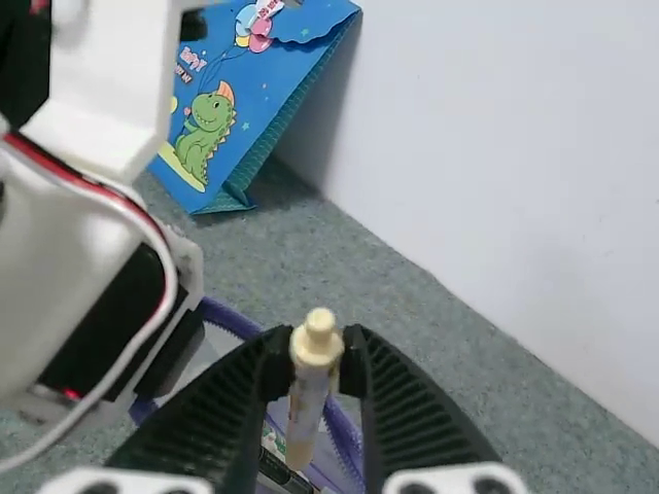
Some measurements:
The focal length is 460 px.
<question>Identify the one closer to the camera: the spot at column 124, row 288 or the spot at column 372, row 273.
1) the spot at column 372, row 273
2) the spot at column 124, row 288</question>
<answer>2) the spot at column 124, row 288</answer>
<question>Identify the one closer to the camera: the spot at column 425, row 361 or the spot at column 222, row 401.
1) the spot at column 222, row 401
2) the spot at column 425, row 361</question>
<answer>1) the spot at column 222, row 401</answer>
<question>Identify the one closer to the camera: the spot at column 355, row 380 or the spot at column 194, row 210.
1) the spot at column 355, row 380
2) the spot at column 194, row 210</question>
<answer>1) the spot at column 355, row 380</answer>
